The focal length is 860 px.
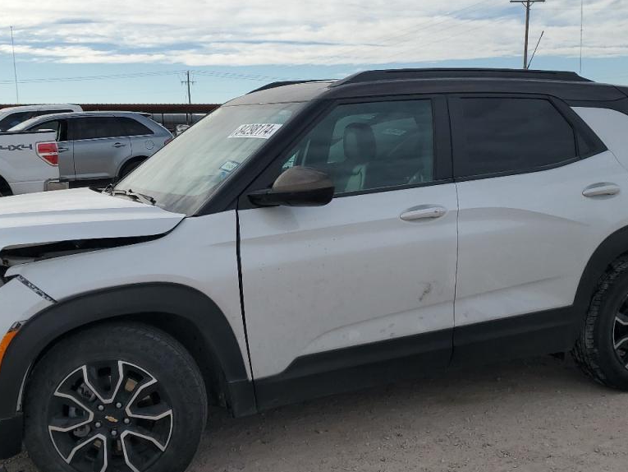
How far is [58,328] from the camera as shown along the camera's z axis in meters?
3.49

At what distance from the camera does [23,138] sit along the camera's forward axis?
1194 cm

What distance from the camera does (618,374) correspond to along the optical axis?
16.0 ft

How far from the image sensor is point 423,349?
4305 millimetres

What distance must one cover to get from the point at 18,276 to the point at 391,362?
1.83 metres

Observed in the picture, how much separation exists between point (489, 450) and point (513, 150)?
158cm

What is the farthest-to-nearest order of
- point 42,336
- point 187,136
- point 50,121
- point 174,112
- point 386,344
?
point 174,112
point 50,121
point 187,136
point 386,344
point 42,336

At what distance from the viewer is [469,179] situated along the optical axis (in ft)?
14.6

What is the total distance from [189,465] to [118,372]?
25.2 inches

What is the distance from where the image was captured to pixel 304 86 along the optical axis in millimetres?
4682

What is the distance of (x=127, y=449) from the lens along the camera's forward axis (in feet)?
11.9

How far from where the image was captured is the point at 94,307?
3.55 metres

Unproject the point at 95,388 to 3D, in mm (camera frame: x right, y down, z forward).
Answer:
(-929, 647, 3567)

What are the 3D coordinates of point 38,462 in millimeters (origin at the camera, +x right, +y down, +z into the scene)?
(-1179, 969, 3563)

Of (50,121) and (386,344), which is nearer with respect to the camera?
(386,344)

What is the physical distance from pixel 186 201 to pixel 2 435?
4.40 feet

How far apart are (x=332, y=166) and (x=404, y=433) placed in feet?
4.79

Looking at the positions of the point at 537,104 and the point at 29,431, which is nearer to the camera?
the point at 29,431

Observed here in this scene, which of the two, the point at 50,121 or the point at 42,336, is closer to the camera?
the point at 42,336

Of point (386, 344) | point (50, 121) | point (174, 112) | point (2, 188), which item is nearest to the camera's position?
point (386, 344)

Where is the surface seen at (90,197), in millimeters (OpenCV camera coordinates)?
(-1188, -204, 4514)

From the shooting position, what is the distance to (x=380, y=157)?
429 cm

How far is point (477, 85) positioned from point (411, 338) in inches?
55.6
